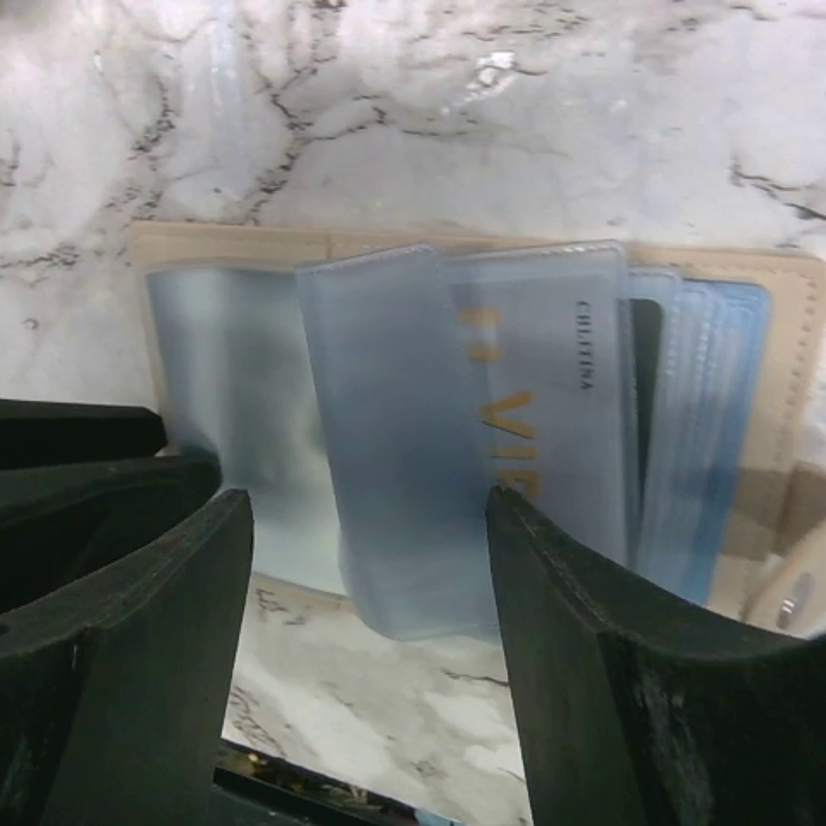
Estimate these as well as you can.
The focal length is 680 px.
Operator: How far in the gripper's pointing direction does the card located at 520,413 lie beyond the fingertips?
Robot: 1.1 cm.
Operator: how far sideways is the card located at 520,413 from the tool tip
A. 3.3 cm to the right
B. 3.3 cm to the left
Robot: A.
